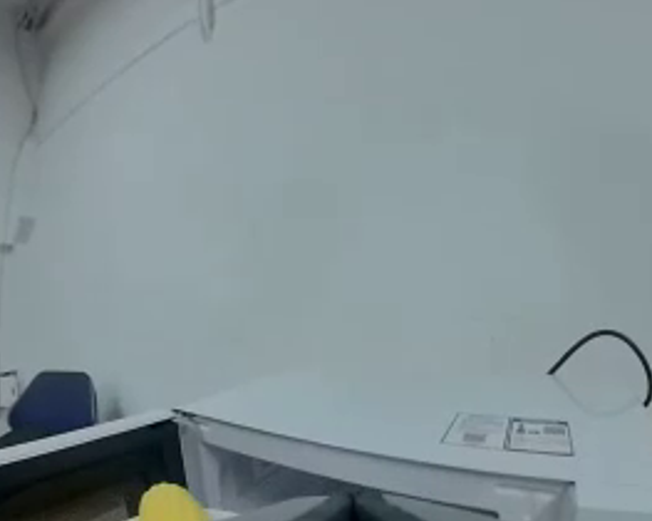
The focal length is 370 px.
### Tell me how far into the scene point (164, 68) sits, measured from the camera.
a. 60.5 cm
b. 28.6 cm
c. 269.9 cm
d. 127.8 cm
d

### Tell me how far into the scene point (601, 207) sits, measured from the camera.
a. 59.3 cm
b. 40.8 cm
a

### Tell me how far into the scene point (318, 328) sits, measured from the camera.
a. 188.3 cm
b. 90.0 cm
b

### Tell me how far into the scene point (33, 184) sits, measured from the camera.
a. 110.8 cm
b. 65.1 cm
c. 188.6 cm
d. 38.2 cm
c

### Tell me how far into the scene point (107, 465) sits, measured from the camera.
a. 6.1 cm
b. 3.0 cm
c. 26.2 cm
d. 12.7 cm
c

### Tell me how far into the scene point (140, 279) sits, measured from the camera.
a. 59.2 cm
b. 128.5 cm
b

